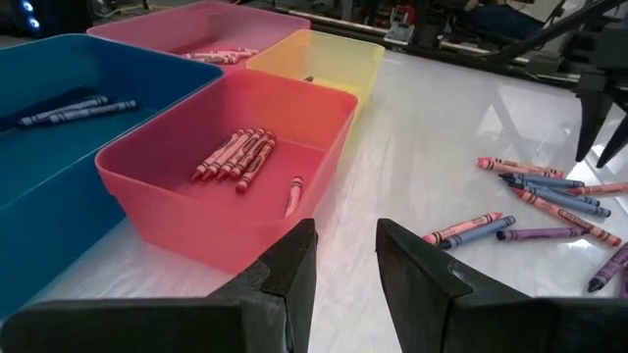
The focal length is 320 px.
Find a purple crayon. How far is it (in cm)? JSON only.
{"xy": [544, 233], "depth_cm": 27.2}
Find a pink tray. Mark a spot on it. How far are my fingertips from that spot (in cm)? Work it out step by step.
Where the fingertips would meet: pixel (346, 235), depth ≈ 11.0 cm
Pink tray: pixel (214, 225), depth ≈ 17.3 cm
Ahead = object depth − fingertip depth = 17.3 − 11.0 = 6.3 cm
Right of the fingertips ≈ -6.6 cm
Down from the fingertips ≈ 0.6 cm
Straight-line distance = √(ahead² + right² + down²) = √(6.3² + (-6.6)² + 0.6²) = 9.1 cm
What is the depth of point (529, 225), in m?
0.29
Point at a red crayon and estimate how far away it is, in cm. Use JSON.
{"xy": [526, 196], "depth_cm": 31.1}
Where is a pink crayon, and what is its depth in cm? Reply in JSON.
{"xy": [452, 230], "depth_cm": 25.8}
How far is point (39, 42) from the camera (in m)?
0.30
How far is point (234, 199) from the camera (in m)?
0.26
